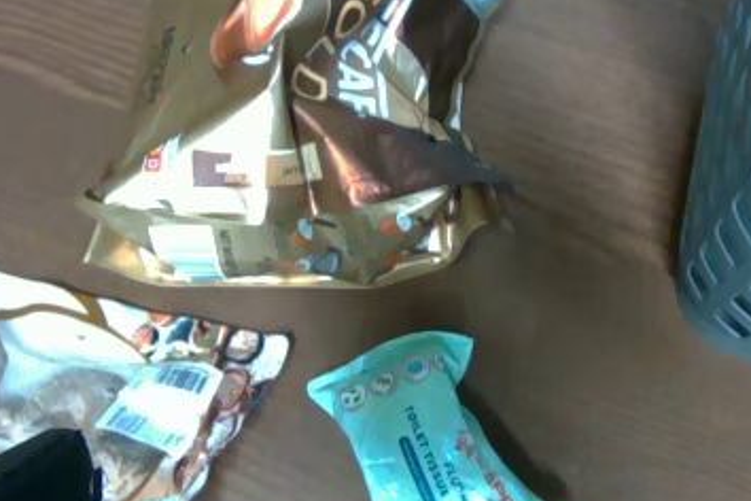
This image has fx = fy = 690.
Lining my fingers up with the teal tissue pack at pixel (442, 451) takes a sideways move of 0.3 cm to the right.
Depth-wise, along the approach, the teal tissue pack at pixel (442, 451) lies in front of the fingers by 14.9 cm.
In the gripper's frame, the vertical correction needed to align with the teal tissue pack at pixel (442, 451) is 14.0 cm down.
